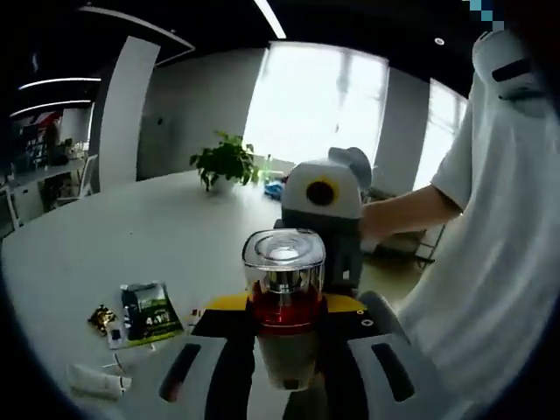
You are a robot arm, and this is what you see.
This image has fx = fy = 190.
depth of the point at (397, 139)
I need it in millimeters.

1956 mm.

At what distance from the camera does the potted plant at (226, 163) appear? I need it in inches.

36.6 in.

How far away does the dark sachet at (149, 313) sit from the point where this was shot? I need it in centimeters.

25.0 cm.

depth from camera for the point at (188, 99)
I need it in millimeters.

2380 mm.

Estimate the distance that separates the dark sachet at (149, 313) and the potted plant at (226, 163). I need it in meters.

0.817 m.

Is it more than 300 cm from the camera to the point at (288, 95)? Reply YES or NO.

NO.

